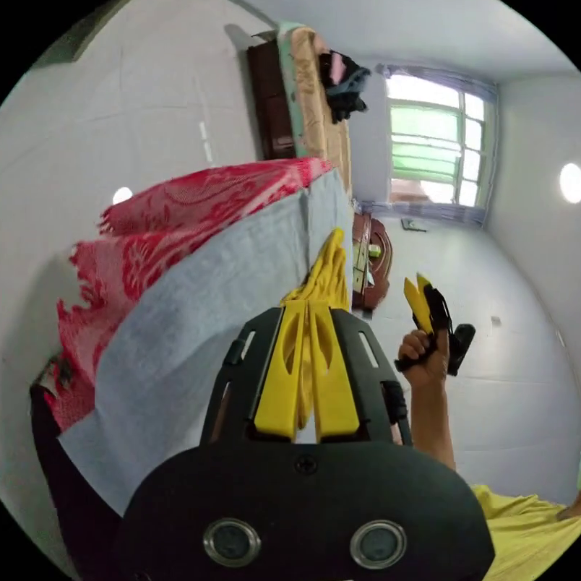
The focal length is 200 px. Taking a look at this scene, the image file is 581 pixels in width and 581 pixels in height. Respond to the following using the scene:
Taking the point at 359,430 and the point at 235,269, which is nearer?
the point at 359,430

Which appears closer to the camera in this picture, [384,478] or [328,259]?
[384,478]

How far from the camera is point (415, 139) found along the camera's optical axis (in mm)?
2759

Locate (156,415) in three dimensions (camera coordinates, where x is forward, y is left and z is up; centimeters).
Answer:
(10.9, 9.7, -8.5)

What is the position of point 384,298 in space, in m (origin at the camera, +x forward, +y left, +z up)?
(2.098, -1.025, -0.079)

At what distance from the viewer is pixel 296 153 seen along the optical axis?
1607mm

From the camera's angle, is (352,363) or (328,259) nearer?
(352,363)

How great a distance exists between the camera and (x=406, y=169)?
3.21m

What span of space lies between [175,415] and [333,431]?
0.401 ft

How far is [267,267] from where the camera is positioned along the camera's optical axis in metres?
0.23

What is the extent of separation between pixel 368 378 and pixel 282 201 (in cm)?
23.8

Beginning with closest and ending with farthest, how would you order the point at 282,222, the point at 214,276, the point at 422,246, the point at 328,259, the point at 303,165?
the point at 214,276 → the point at 282,222 → the point at 303,165 → the point at 328,259 → the point at 422,246

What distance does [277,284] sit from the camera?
10.20 inches

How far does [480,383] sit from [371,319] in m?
1.21

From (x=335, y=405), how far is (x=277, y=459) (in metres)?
0.03

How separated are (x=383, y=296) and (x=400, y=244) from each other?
55.59 inches

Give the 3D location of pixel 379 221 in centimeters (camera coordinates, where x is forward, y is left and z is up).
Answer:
(358.6, -168.5, 135.1)

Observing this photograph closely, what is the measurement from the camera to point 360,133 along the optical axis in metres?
2.84

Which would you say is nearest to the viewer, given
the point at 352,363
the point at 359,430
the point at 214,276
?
the point at 359,430

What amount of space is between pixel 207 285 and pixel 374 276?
7.882ft

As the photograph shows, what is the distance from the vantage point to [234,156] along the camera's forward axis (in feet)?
4.55

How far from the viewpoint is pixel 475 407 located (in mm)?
991

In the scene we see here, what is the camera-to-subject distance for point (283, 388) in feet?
0.23
